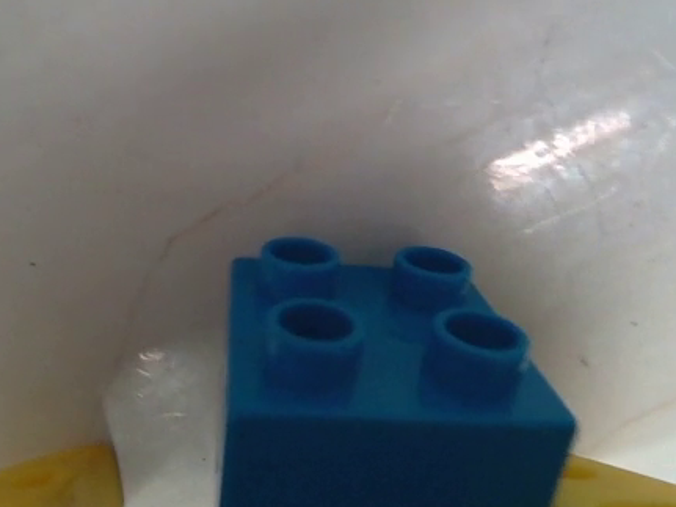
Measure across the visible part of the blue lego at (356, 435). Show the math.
Actual size ≈ 3.2 cm
Edges: (224, 427), (570, 449)
Apparent size = √((570 − 224)² + (449 − 427)²) = 347 px
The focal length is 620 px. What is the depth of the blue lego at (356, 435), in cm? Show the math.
Distance = focal length × actual size / apparent size = 620 × 3.2 / 347 = 5.7 cm
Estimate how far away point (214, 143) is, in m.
0.073
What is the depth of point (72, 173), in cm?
7.3
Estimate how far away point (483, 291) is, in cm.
8.4
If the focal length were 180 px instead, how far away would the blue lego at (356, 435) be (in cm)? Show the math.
Distance = focal length × actual size / apparent size = 180 × 3.2 / 347 = 1.7 cm
